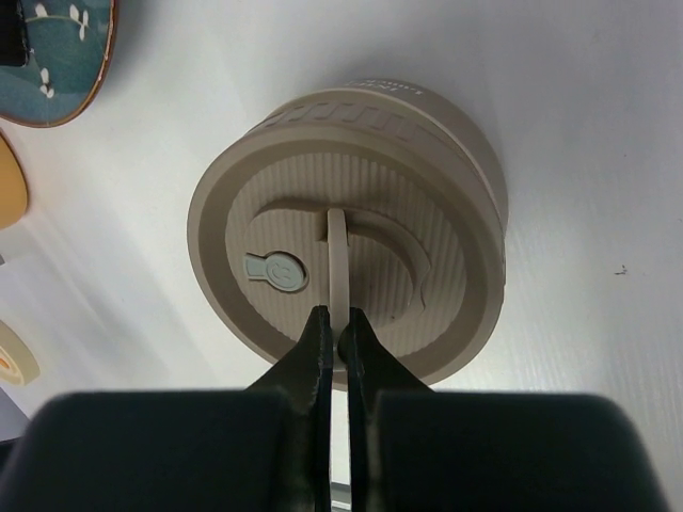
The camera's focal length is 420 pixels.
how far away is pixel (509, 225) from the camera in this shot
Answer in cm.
18.5 cm
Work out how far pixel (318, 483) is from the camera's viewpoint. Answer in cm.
6.5 cm
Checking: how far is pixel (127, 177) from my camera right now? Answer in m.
0.278 m
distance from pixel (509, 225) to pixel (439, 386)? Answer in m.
0.116 m
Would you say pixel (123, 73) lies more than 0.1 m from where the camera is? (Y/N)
Y
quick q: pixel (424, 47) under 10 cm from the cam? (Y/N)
N
